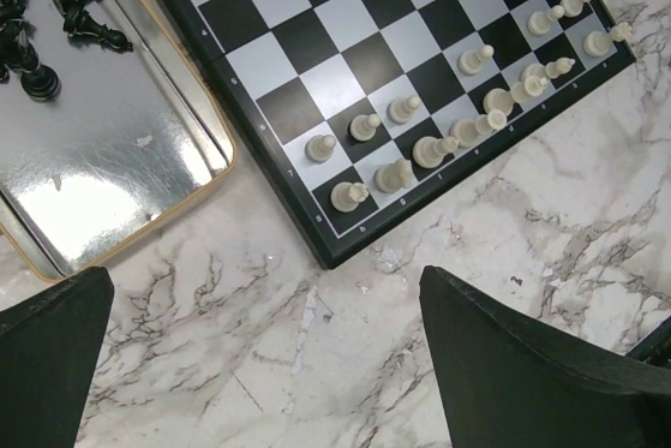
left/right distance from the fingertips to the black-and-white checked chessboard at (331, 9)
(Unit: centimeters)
Right 3.6 centimeters.
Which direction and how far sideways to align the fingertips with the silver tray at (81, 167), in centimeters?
Left 11.0 centimeters.
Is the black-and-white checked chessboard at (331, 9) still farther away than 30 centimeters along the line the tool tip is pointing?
No.
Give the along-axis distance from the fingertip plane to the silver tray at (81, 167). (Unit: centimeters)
12.8 centimeters.
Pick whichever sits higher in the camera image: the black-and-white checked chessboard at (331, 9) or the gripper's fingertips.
The black-and-white checked chessboard at (331, 9).
